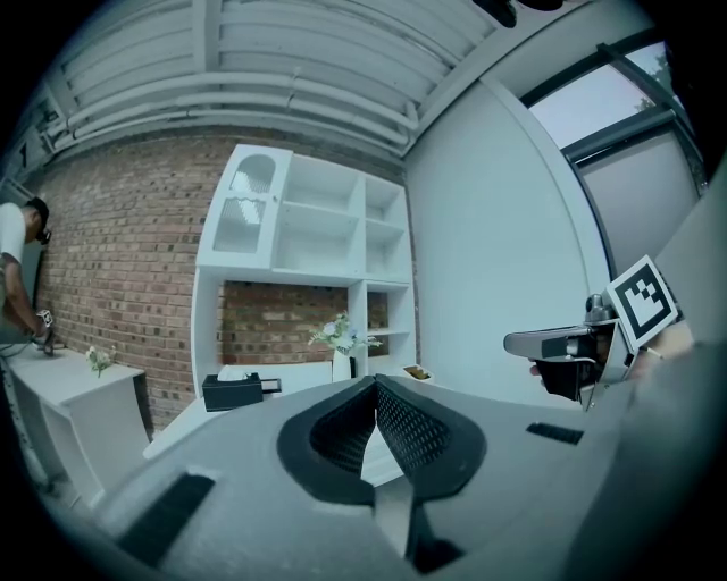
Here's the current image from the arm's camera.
Prompt: In this picture, how far from the camera is the surface at 342,447, in cm? Digits only.
Response: 6.8

Prompt: At what distance from the camera does the surface at 344,220 appear, in cm? Digits only.
Response: 84.3

Prompt: Is the surface at 491,234 out past 50 cm from the camera? Write 1 for yes and 0 for no.
Response: 1

Prompt: What depth does the camera see the surface at 448,160 at, in cm? Digits only.
Response: 102.5

Prompt: I'd like the distance from the camera to the surface at 356,274. Answer in cm. Digits only.
Response: 83.0

Prompt: The surface at 368,336 closer than the surface at 278,271? Write 1 for yes and 0 for no.
Response: 0

Prompt: what's the real distance the surface at 278,271 to the surface at 368,336
Answer in cm. Digits only.
Response: 47.2

Prompt: Quick check: how far is the surface at 344,220 from the surface at 491,234, in cm? Digits only.
Response: 79.8

